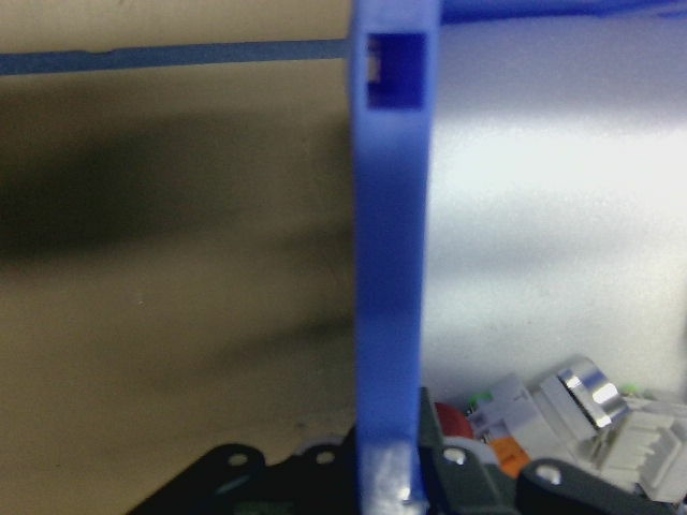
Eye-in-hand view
Is the surface at (280, 145) farther from the camera than the surface at (491, 204), or is it the other way around? the surface at (280, 145)
What margin of depth does the surface at (90, 373) have over the surface at (615, 85)? Use centimetres. 10.7 cm
Distance from the surface at (105, 323) to the surface at (280, 145)? Use centimetres. 14.5 cm
In this picture, how far from the camera is the surface at (613, 487)? Use centimetres. 10.1 cm
Does the camera see the surface at (105, 323) from a shorter distance than the surface at (277, 457)? yes
Q: distance between the surface at (277, 457) and the surface at (90, 373)? Use centimetres. 13.5 cm
What's the spatial distance between the surface at (615, 85) and the surface at (613, 487)? Use centimetres. 15.1 cm
